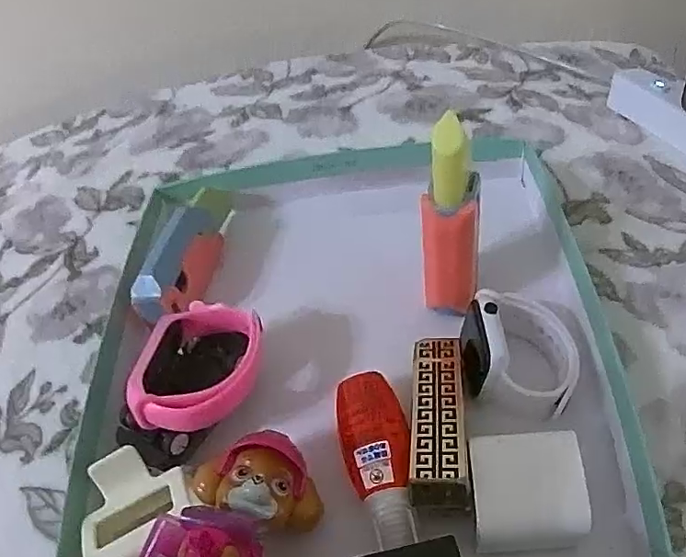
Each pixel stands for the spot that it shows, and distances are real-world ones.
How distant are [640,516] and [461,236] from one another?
132 millimetres

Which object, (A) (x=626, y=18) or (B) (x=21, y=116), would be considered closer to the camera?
(A) (x=626, y=18)

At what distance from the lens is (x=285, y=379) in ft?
0.856

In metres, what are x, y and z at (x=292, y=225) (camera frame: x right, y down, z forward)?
(-0.030, -0.032, 0.339)

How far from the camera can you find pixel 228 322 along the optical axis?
9.80 inches

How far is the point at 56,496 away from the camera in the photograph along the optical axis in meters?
0.238

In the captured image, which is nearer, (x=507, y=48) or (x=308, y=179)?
(x=308, y=179)

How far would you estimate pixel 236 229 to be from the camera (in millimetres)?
347

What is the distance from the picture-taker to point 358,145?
0.398 metres

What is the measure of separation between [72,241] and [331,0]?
13.24 inches

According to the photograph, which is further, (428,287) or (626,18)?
(626,18)

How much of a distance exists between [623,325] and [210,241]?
0.223 metres

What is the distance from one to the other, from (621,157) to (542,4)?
250 mm

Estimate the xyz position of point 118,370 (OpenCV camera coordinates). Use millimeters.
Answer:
(-112, 41, 264)

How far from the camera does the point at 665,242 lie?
0.298m

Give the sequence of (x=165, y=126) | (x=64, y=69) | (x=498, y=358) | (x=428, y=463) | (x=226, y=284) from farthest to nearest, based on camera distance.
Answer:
(x=64, y=69) > (x=165, y=126) > (x=226, y=284) > (x=498, y=358) > (x=428, y=463)

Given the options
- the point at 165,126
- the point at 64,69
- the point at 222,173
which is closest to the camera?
the point at 222,173

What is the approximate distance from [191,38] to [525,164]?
383mm

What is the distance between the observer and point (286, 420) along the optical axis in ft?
0.803

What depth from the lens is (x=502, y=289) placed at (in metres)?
0.279

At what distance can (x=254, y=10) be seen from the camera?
0.525m

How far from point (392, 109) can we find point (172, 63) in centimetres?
26.9

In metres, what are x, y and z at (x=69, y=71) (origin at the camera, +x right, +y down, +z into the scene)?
(-0.291, -0.249, 0.548)
